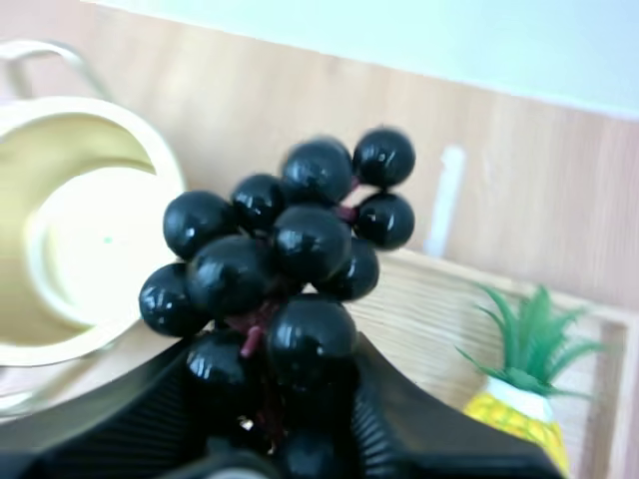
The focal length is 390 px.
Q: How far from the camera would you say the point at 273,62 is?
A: Looks like 30 cm.
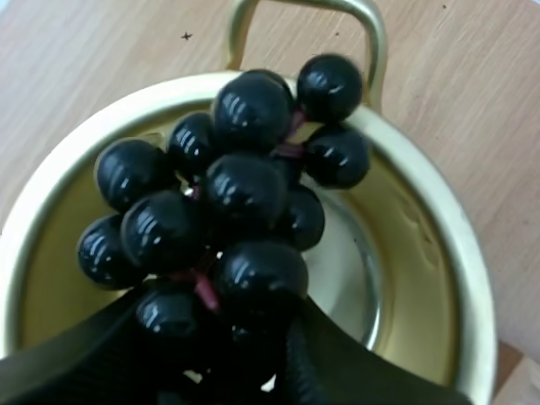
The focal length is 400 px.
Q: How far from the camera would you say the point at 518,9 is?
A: Looks like 20 cm.
